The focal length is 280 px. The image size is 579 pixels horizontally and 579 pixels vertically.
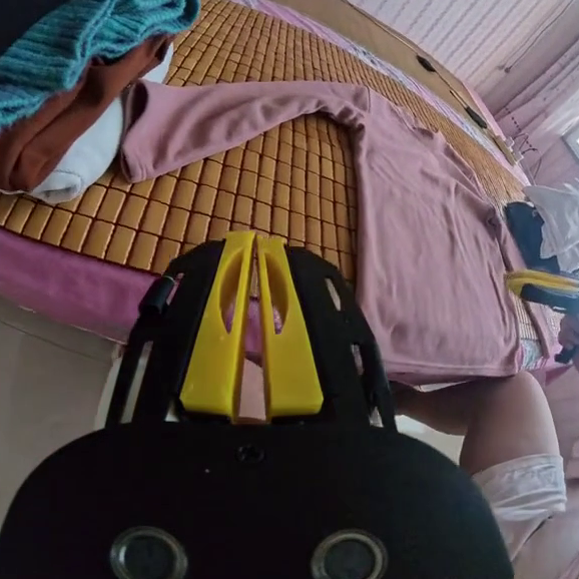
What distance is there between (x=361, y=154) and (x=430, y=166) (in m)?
0.269

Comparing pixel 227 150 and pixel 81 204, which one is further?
pixel 227 150

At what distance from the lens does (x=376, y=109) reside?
571 millimetres

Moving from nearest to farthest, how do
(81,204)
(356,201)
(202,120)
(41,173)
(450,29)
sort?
(41,173) → (81,204) → (202,120) → (356,201) → (450,29)

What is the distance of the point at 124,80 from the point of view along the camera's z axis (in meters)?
0.175

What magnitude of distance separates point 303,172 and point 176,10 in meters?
0.285

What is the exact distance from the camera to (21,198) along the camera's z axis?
0.213 meters

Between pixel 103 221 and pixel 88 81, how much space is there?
0.494ft

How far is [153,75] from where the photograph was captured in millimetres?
276

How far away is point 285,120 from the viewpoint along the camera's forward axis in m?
0.410

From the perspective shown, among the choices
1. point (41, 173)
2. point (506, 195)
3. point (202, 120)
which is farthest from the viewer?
point (506, 195)

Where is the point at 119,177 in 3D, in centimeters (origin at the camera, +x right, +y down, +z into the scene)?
(-20.0, -12.5, 27.5)

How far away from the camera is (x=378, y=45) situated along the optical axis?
0.965m

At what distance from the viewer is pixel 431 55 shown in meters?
1.516

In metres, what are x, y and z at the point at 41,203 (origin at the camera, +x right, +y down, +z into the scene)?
(-0.273, -0.082, 0.225)

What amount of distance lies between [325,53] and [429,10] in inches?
63.96

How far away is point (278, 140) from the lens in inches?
16.06

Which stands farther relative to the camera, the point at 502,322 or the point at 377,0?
the point at 377,0

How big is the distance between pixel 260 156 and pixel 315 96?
0.667 ft

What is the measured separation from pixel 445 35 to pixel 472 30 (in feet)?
0.786

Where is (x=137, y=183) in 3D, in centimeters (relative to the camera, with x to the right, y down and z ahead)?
(-17.9, -11.9, 28.5)

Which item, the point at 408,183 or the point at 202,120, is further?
the point at 408,183

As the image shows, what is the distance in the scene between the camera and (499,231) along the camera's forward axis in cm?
66.2
